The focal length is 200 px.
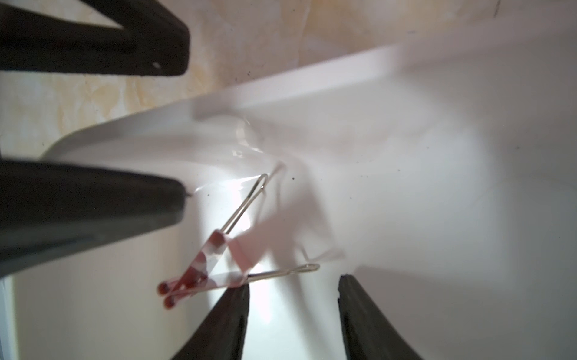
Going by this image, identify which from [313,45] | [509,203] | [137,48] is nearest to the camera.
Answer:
[137,48]

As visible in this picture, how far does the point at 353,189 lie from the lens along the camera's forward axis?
10.3cm

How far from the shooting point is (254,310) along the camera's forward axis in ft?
0.393

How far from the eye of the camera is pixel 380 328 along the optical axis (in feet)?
0.219

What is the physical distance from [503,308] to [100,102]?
0.870 ft

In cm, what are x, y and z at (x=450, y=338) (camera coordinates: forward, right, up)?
(9.3, 7.4, -6.8)

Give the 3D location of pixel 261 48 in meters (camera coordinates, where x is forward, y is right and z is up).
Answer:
(0.118, -0.016, 0.072)

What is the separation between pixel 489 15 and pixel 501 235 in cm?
9.1

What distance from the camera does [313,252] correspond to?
11.0 centimetres

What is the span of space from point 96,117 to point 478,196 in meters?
0.244

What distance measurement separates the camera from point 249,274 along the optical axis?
0.120 meters

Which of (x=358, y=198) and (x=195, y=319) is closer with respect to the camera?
(x=358, y=198)

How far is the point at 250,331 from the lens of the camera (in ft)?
0.396

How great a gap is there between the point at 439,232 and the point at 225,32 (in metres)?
0.155

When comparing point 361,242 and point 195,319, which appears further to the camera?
point 195,319

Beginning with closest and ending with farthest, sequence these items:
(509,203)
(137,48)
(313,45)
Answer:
1. (137,48)
2. (509,203)
3. (313,45)

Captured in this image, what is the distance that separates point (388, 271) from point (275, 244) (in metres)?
0.059

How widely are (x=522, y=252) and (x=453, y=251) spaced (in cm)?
2.5

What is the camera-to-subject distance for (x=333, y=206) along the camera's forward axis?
106 millimetres

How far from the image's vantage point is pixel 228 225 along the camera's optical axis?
0.123 m

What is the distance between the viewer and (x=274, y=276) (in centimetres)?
11.6

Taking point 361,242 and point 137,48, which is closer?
point 137,48

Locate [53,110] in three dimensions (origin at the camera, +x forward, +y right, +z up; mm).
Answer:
(168, -192, 53)
